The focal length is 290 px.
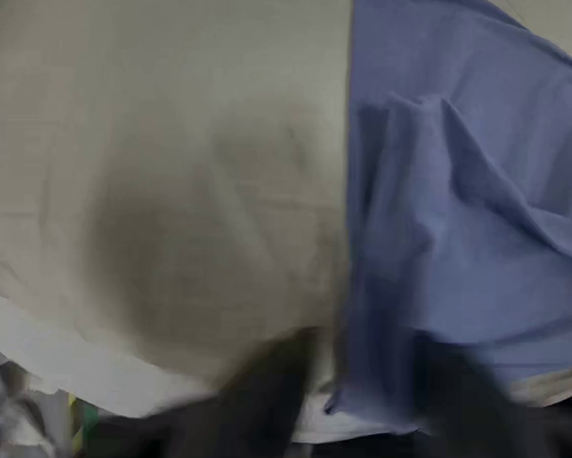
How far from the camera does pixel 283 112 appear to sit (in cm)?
16.2

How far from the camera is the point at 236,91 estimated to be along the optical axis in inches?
6.27

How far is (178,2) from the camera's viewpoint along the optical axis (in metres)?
0.163

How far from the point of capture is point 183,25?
0.527ft

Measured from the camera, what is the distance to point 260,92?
6.32 inches

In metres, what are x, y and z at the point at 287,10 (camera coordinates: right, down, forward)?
(-0.009, -0.155, 0.170)

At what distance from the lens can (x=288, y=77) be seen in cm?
16.3

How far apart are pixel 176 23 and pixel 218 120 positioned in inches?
3.44

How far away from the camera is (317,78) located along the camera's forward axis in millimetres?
166

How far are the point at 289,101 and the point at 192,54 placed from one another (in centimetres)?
7.3

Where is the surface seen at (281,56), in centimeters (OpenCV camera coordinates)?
(-0.9, -10.9, 16.4)

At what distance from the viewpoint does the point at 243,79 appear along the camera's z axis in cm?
16.0

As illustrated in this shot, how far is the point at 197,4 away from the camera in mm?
164

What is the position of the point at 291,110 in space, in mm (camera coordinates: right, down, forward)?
(1, -70, 162)
